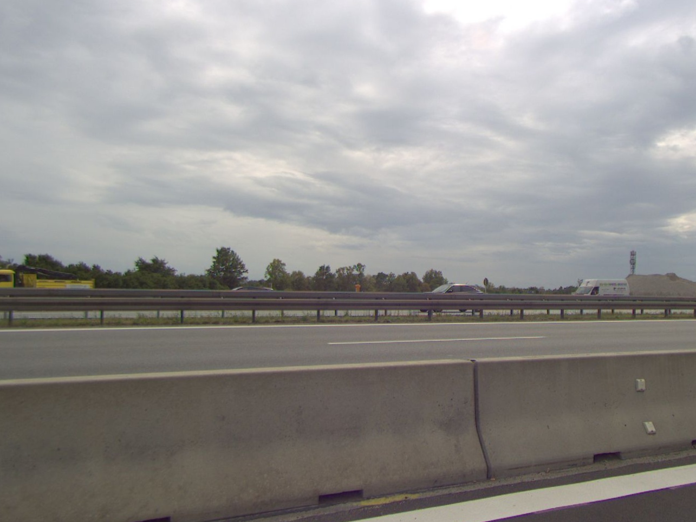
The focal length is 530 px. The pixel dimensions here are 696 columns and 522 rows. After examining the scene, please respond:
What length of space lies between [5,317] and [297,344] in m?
8.11

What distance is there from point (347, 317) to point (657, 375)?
507 inches

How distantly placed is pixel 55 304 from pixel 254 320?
493 centimetres

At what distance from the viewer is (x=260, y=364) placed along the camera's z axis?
8.66 metres

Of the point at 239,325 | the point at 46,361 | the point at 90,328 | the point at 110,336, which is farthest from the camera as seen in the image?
the point at 239,325

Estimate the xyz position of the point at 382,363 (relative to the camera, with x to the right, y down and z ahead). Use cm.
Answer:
(58, 163, 877)

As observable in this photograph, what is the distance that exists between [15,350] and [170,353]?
266 cm

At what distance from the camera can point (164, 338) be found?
37.9ft

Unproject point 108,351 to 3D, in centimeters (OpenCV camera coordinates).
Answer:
(-413, 152, 971)

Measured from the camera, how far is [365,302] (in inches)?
679

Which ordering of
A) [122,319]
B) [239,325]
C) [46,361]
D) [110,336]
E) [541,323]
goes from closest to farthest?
[46,361] < [110,336] < [239,325] < [122,319] < [541,323]

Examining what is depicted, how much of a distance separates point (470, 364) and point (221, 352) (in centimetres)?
443

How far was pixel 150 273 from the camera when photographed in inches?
2626

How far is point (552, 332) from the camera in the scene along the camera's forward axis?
45.4ft

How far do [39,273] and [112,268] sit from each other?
1450 centimetres

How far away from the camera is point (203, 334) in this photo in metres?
12.3

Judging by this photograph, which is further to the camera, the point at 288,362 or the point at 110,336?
the point at 110,336

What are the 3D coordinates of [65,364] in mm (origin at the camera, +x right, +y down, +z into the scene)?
(-4238, 1504, 8529)

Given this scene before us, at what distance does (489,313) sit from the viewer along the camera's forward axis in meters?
19.4

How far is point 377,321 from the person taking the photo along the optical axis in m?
16.0

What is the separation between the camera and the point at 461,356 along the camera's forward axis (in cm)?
980

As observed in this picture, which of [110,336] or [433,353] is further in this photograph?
[110,336]

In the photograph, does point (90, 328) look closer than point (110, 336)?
No
